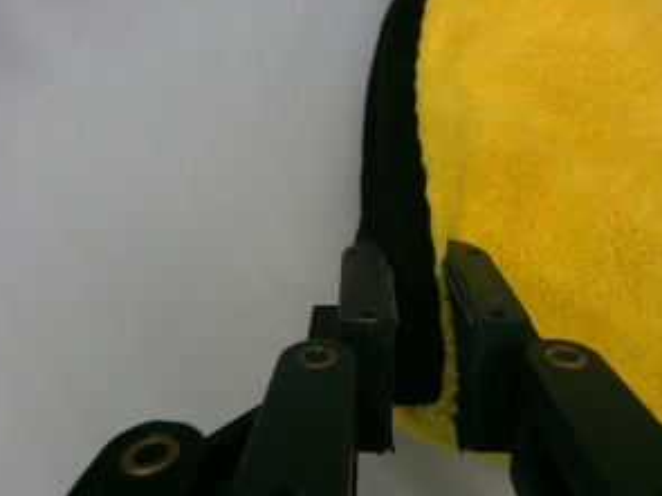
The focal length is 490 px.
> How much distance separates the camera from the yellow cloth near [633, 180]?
Roughly 12cm.
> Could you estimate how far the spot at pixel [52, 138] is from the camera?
Roughly 18cm.
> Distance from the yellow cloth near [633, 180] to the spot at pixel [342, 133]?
Roughly 9cm.
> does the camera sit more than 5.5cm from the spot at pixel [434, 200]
Yep.
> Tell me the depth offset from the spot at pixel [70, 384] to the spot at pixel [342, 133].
Roughly 2cm.
